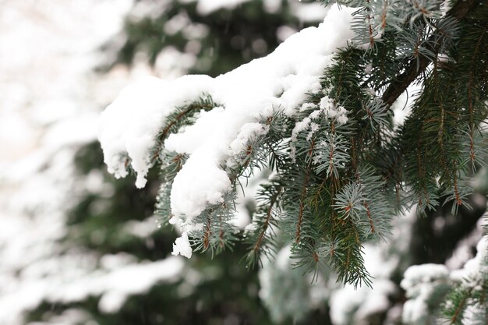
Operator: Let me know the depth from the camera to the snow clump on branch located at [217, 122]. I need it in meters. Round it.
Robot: 0.82 m
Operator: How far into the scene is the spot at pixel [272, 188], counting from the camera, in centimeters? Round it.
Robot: 89 cm
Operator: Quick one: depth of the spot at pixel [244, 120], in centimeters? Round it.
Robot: 78 cm
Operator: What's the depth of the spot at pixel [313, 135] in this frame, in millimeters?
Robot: 768 mm
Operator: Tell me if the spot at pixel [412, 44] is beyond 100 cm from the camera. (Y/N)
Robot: N
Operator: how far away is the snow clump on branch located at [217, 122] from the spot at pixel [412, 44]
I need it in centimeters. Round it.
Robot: 25 cm
